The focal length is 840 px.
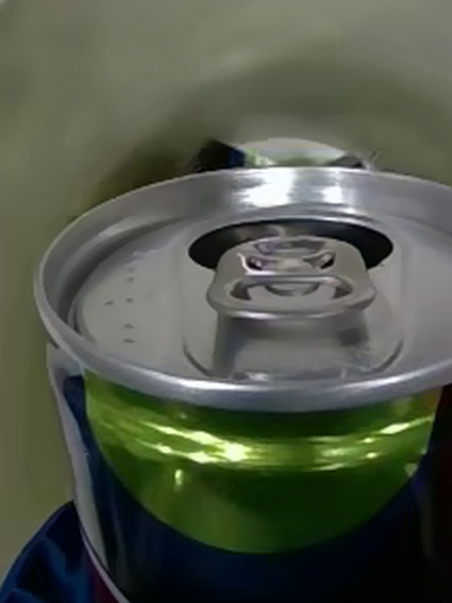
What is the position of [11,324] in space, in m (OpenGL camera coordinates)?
(-0.065, -0.006, -0.261)

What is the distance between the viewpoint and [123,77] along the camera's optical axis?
0.261 meters

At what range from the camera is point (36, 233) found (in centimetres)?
27.0

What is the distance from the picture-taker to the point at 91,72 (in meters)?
0.246

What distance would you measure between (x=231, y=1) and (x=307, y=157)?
0.120 metres

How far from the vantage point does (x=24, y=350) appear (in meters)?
0.267

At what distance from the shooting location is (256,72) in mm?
294

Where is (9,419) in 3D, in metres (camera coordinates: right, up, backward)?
(-0.063, -0.034, -0.253)

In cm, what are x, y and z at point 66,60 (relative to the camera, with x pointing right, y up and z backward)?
(-4.5, 6.8, -23.2)

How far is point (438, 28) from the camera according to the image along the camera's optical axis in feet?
0.749

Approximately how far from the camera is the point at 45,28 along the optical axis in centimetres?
21.2

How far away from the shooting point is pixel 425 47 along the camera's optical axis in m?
0.244

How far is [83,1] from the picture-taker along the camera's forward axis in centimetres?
21.0

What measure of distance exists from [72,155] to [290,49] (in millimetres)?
81
